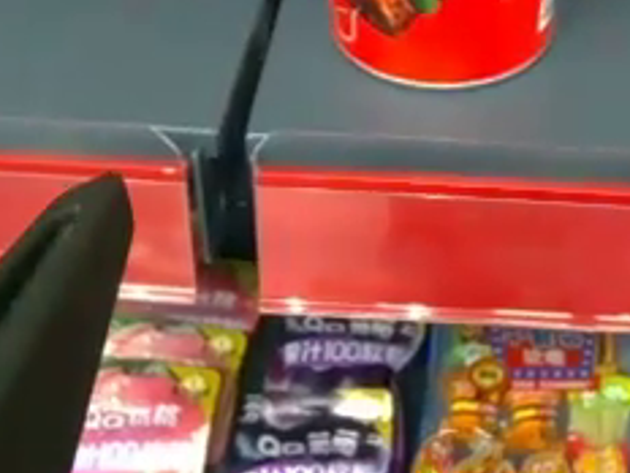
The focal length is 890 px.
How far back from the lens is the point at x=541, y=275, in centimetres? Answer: About 22.3 cm.
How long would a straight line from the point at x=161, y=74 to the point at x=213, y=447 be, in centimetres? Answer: ~39.1 cm
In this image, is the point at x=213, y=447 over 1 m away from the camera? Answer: No
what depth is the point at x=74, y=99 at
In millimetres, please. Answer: 249 mm from the camera.
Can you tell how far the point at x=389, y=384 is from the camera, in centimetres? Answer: Depth: 61.6 cm.
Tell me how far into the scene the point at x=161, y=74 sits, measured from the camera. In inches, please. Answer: About 10.0 in from the camera.
